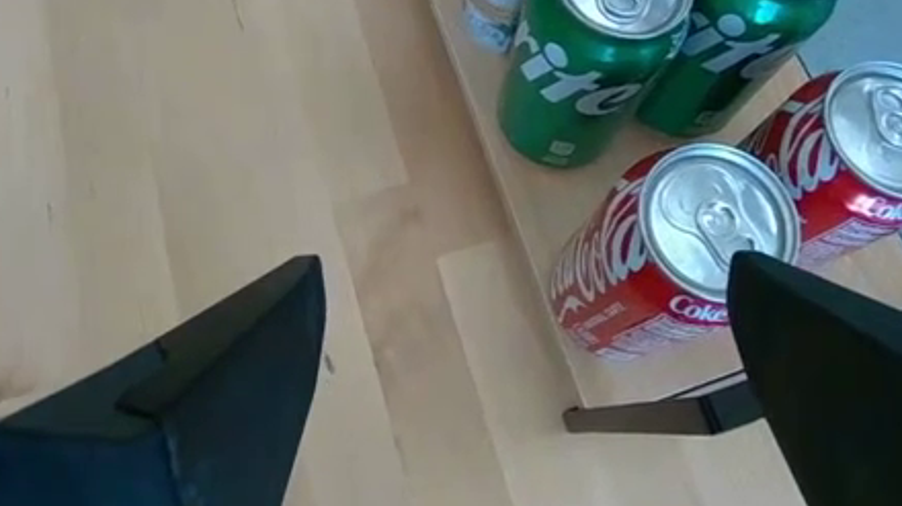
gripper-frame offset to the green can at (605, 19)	Right by 4.4 cm, then up by 2.3 cm, then forward by 15.6 cm
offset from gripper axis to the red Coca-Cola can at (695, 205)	Right by 6.8 cm, then down by 3.1 cm
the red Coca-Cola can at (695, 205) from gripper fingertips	13.1 cm
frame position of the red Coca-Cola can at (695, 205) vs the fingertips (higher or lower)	Higher
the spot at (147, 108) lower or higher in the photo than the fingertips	Higher
